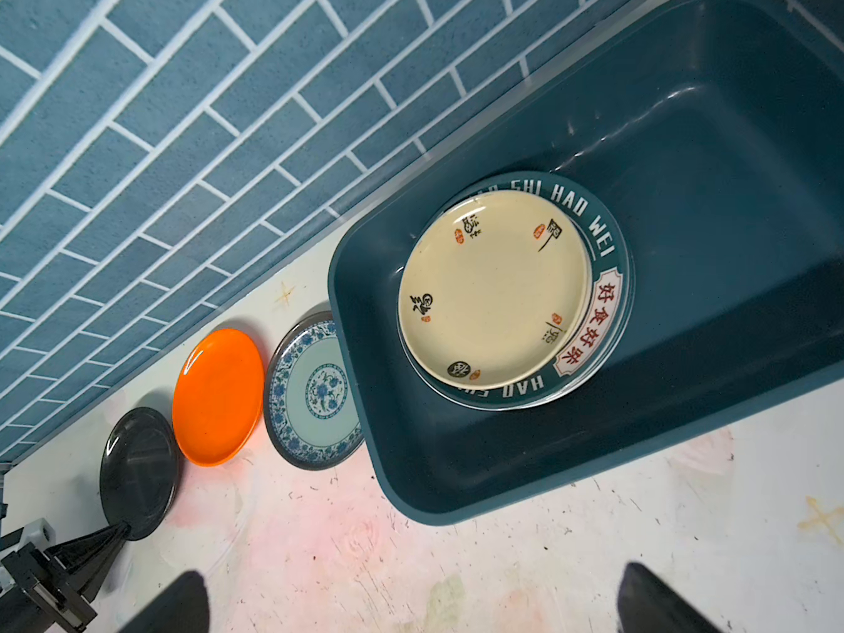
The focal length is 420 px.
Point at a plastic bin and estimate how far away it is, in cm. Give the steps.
Position in the image: (769, 149)
Edges: (573, 69), (718, 427)
Size in the image = sqrt((718 - 573)^2 + (427 - 69)^2) = 386 px
True size: about 25.2 cm
Depth = focal length * true size / size in the image = 420 * 25.2 / 386 = 27.4 cm
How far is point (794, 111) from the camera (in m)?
0.273
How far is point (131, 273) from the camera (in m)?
0.488
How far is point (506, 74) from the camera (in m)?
0.427
